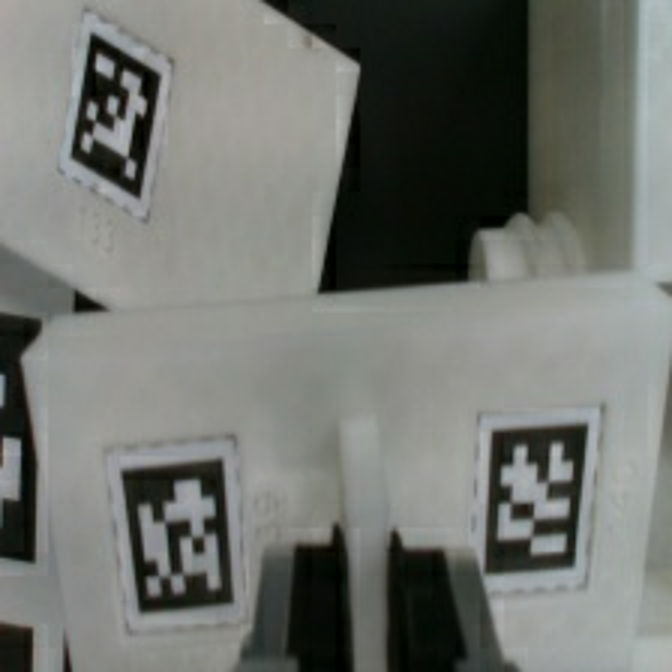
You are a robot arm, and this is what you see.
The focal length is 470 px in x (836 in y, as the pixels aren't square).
Operator: the depth at point column 331, row 184 in centimetres?
Robot: 13
Operator: the depth at point column 187, row 175 in centimetres?
Robot: 13
Operator: the depth at point column 61, row 184 in centimetres?
Robot: 13
Operator: the depth at point column 7, row 139 in centimetres?
Robot: 13
Operator: the depth at point column 67, row 79 in centimetres?
Robot: 13
Operator: the depth at point column 340, row 208 in centimetres?
Robot: 16
